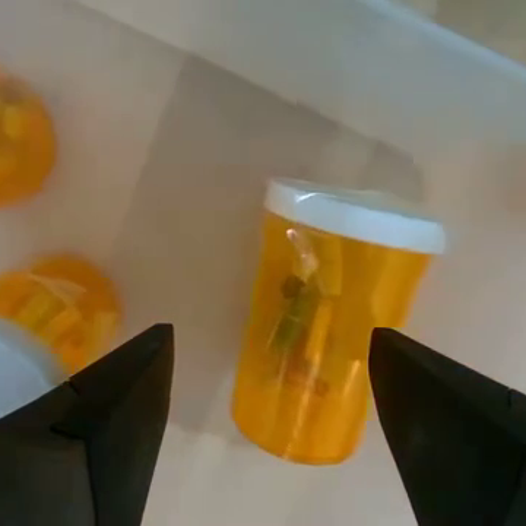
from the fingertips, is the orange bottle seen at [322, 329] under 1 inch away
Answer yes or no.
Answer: yes
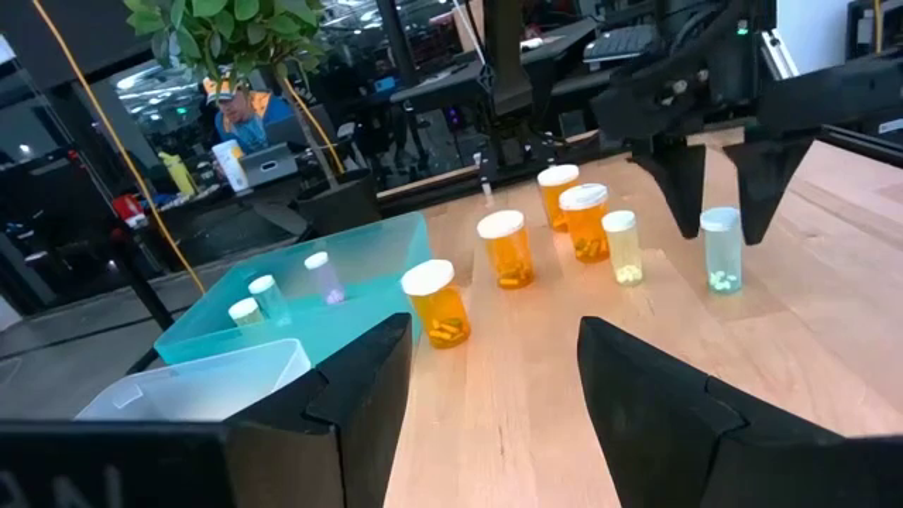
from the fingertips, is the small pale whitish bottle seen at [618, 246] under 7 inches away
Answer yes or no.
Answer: no
